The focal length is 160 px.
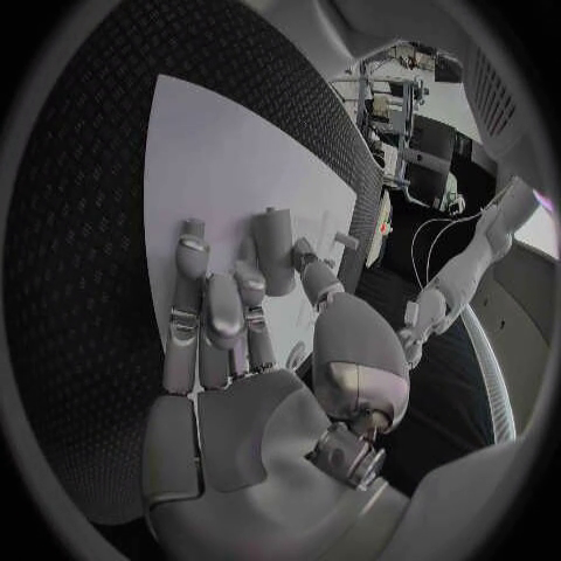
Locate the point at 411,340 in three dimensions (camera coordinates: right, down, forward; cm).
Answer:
(34.1, 12.3, 29.5)

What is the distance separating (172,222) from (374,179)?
55.1 cm

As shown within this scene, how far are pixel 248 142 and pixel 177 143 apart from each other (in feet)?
0.177

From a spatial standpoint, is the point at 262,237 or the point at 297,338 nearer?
the point at 262,237

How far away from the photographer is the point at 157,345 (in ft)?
0.339

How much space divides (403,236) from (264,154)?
2.985m

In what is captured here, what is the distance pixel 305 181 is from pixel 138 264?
0.172m

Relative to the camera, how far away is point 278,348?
256 mm

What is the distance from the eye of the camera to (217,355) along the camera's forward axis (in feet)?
0.263

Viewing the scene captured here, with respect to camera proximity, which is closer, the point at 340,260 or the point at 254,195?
the point at 254,195

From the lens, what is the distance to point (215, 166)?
0.092 meters

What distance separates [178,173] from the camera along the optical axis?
77mm

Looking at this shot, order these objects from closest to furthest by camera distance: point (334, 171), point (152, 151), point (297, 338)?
point (152, 151)
point (334, 171)
point (297, 338)

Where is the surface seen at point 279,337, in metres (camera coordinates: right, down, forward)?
(0.006, 0.074, 0.244)

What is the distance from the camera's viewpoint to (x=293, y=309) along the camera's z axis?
245mm

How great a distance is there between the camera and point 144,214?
0.226 feet

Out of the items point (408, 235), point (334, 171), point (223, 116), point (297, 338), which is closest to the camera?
point (223, 116)

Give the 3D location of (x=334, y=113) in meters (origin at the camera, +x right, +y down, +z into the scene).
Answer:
(0.084, -0.191, 0.167)

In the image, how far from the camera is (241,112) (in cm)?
8.8

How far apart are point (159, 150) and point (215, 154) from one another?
0.038 metres

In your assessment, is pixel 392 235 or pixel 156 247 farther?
pixel 392 235

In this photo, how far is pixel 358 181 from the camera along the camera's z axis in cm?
30.3

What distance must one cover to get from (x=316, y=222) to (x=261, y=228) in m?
0.112
